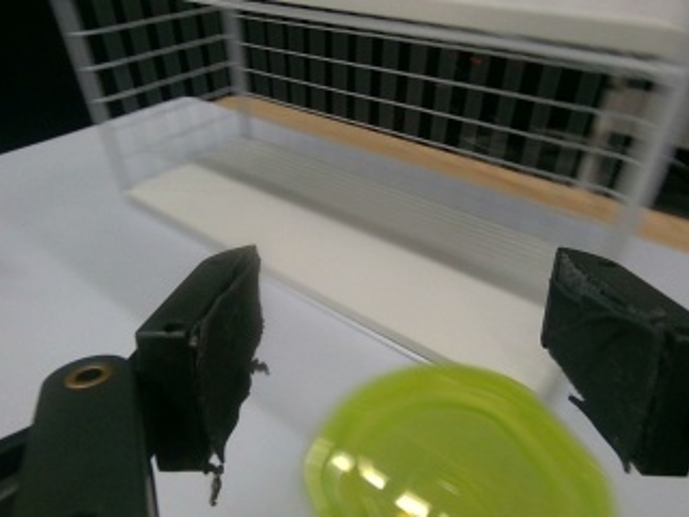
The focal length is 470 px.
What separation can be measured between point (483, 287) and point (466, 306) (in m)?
0.024

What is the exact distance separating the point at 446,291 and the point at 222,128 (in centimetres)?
40.1

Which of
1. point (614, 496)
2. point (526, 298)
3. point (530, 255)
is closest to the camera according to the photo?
point (614, 496)

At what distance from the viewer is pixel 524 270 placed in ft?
1.113

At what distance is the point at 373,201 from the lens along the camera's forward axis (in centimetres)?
42.1

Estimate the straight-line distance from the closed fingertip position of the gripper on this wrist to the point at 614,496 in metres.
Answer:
0.195

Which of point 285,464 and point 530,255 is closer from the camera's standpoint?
point 285,464

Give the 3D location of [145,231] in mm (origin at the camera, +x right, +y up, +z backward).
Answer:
(-173, 24, -412)

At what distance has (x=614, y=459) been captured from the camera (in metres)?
0.236

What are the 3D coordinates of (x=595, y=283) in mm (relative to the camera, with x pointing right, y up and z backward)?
(45, -4, -82)

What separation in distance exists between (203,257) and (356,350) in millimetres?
158

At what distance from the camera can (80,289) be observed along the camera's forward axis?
0.350 meters

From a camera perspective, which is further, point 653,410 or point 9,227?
point 9,227

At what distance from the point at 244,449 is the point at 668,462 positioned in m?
0.214

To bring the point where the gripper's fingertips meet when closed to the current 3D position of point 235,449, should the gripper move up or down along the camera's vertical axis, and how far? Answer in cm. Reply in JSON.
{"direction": "down", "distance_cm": 9.3}

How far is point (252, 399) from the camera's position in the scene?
0.890 feet

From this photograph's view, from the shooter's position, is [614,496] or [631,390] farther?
[614,496]

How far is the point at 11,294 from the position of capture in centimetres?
34.6

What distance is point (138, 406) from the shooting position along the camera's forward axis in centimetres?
6.2

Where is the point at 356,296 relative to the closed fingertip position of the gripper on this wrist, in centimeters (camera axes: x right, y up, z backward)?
(-0.3, -1.9, -20.9)

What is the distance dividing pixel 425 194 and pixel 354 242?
105 mm

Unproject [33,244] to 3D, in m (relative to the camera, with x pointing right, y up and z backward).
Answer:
(-0.260, 0.012, -0.397)

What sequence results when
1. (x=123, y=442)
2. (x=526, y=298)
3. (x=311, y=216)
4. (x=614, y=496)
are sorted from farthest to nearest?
1. (x=311, y=216)
2. (x=526, y=298)
3. (x=614, y=496)
4. (x=123, y=442)

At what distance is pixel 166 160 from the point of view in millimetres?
523

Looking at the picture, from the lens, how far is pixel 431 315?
0.996 ft

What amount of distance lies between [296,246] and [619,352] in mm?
304

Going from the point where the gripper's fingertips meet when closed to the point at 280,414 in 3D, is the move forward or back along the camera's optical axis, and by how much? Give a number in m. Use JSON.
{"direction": "forward", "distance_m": 0.151}
